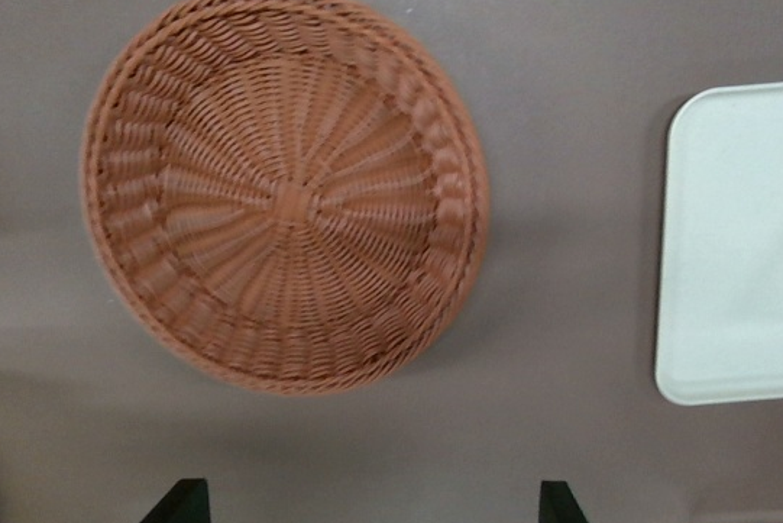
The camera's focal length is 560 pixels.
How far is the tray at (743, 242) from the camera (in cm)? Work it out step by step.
Physical span ≈ 26.9 cm
Opposite edges: (767, 84), (767, 399)
Apparent span = 399 - 84 = 315 px
Depth = focal length × physical span / apparent span = 560 × 26.9 / 315 = 47.8 cm
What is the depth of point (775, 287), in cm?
47.5
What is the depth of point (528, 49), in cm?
41.6
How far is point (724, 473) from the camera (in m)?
0.538
